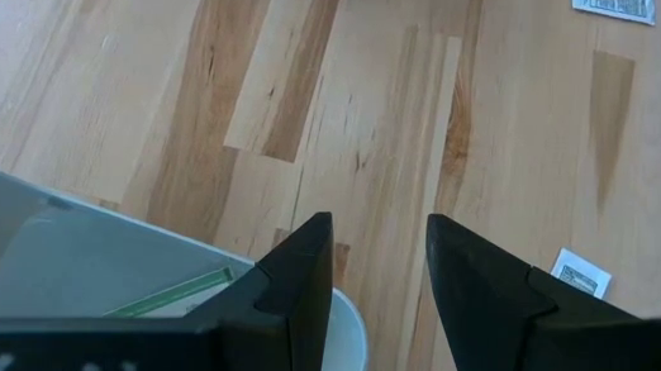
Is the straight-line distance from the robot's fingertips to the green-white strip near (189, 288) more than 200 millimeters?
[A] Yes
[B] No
B
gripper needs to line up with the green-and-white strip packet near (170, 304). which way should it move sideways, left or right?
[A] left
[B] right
A
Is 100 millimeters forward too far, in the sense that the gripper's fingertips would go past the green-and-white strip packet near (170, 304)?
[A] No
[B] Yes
B
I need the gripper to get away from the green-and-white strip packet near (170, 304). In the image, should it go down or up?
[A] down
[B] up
B
